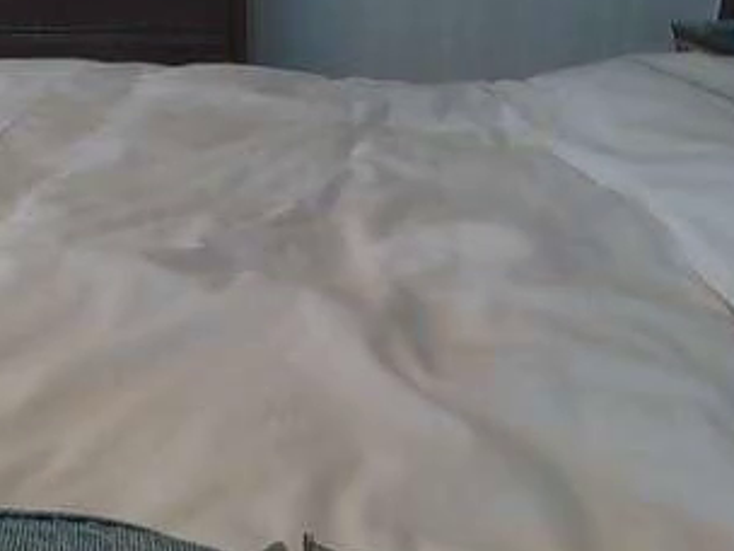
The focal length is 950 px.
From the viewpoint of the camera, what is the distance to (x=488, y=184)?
2.940ft

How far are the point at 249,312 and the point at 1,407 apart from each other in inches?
5.96

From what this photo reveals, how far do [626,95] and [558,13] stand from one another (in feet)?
7.755

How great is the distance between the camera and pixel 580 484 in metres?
0.431

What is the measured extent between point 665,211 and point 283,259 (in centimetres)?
29.5

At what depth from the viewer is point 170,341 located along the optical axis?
0.529m

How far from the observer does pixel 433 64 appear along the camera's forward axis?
131.78 inches

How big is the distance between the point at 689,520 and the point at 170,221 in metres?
0.465

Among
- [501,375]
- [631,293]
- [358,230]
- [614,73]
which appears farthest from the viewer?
[614,73]

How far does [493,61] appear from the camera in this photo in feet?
11.048

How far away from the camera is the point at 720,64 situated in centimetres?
120.9

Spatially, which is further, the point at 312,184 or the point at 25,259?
the point at 312,184

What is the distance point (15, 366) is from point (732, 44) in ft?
5.818

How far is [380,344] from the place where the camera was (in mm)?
518

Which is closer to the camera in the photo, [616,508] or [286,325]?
[616,508]

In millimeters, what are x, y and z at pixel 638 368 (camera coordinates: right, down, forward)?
(142, 50, 516)

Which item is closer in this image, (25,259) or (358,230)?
(25,259)

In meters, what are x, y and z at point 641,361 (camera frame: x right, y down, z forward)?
(0.145, 0.047, 0.524)

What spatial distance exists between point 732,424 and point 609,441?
65 mm

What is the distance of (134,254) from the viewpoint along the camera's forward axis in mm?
600

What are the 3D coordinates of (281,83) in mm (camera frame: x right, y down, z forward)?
(-123, -268, 1347)

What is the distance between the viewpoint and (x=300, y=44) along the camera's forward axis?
3.305m

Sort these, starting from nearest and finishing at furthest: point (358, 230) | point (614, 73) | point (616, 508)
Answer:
point (616, 508) → point (358, 230) → point (614, 73)
